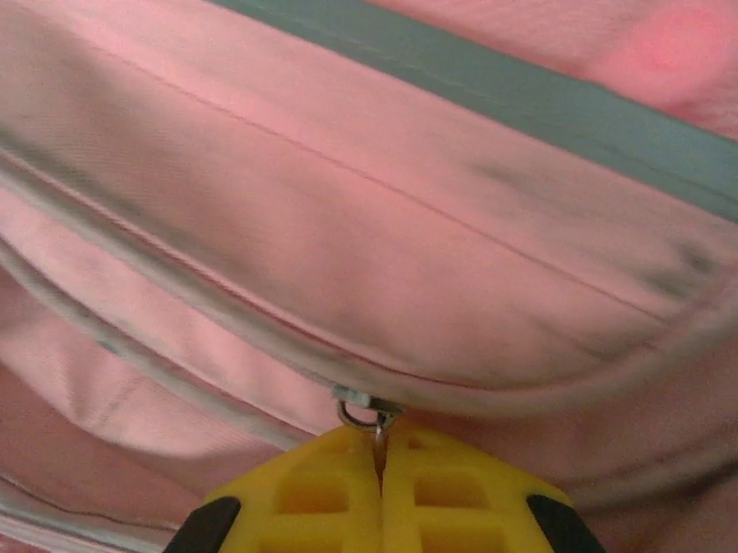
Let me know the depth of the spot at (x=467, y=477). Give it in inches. 2.8 inches
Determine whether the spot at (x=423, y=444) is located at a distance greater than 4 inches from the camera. Nope
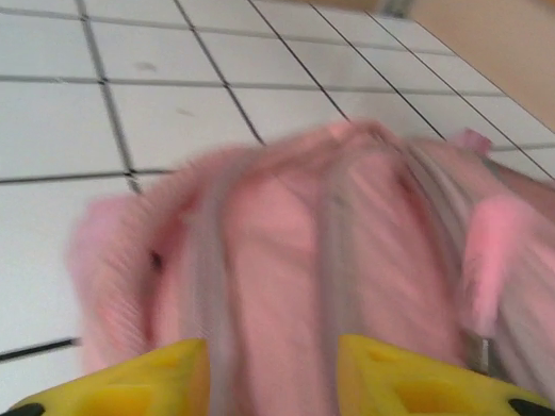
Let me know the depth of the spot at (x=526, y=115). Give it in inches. 20.7 inches
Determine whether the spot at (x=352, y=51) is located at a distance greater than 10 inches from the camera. Yep
